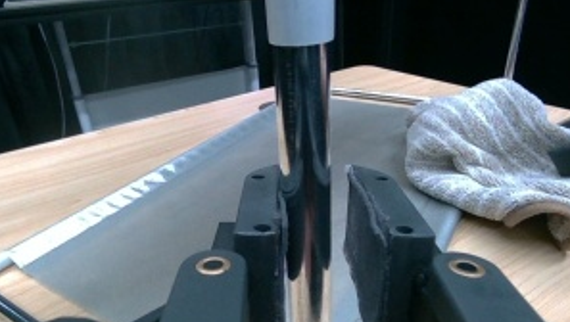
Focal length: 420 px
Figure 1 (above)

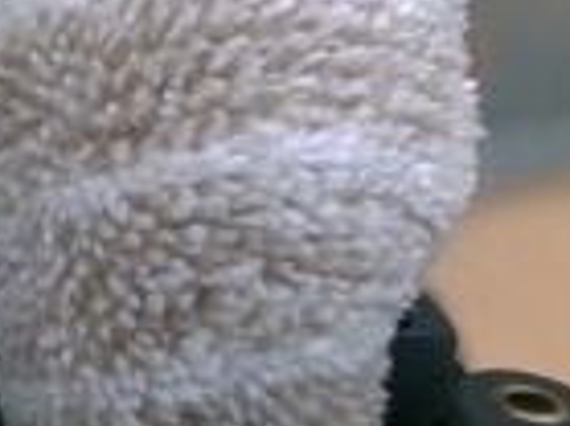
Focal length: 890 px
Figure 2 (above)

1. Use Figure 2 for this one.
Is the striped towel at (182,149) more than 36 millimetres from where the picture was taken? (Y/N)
Y
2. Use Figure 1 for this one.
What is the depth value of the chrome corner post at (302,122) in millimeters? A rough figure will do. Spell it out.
Eighty-four millimetres
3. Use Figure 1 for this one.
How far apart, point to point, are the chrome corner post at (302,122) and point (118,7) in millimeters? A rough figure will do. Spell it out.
One thousand two hundred ninety-one millimetres
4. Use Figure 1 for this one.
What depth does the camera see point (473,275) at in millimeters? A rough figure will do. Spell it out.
Sixty-eight millimetres
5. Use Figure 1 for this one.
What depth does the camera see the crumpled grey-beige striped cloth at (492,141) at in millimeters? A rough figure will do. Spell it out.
Three hundred thirty millimetres
